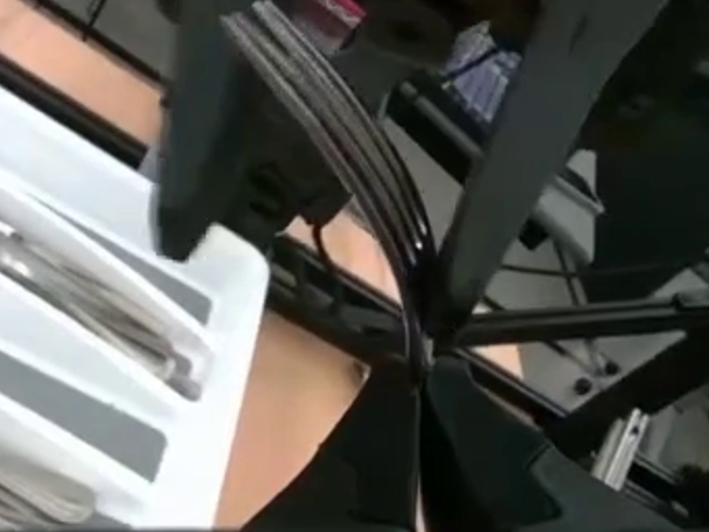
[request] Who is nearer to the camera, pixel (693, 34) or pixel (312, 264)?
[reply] pixel (693, 34)
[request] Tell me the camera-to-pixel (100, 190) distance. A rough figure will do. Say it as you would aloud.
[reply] forty-two centimetres
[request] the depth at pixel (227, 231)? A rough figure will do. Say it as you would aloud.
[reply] forty-seven centimetres
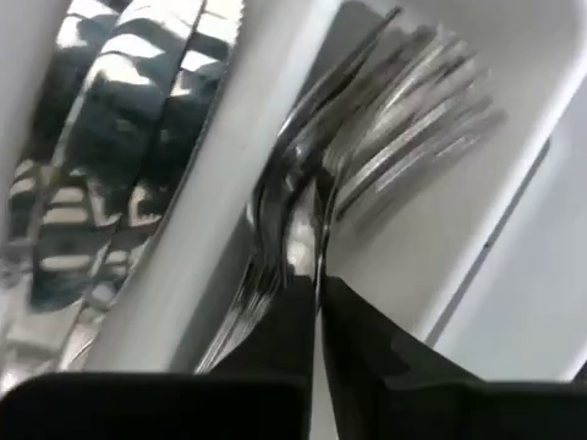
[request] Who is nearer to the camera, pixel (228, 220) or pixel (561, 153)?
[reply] pixel (228, 220)
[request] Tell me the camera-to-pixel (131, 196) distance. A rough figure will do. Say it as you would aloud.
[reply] ten centimetres
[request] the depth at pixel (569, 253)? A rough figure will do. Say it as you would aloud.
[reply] thirteen centimetres
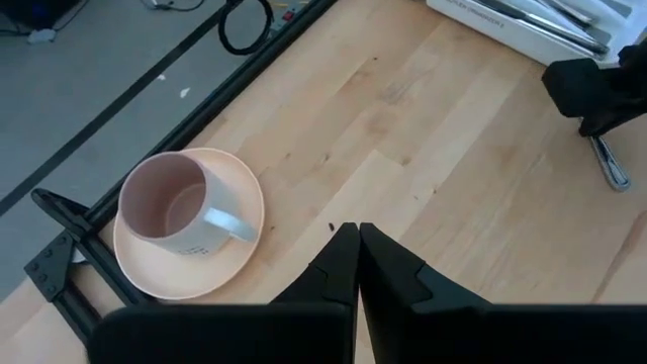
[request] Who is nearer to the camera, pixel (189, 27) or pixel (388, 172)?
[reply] pixel (388, 172)
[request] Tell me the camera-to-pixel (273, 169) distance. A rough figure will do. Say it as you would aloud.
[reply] forty-three centimetres
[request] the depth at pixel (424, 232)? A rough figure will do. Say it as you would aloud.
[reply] thirty-eight centimetres
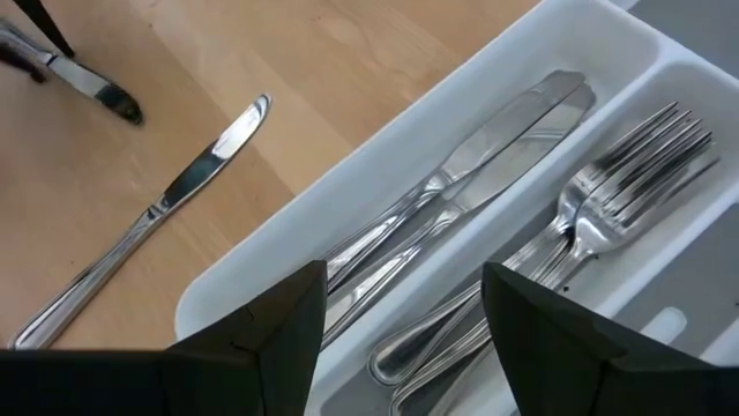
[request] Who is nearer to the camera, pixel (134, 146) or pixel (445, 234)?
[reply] pixel (445, 234)
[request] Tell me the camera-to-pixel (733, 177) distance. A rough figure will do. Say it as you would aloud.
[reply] sixteen centimetres
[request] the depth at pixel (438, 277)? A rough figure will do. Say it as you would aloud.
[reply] eighteen centimetres
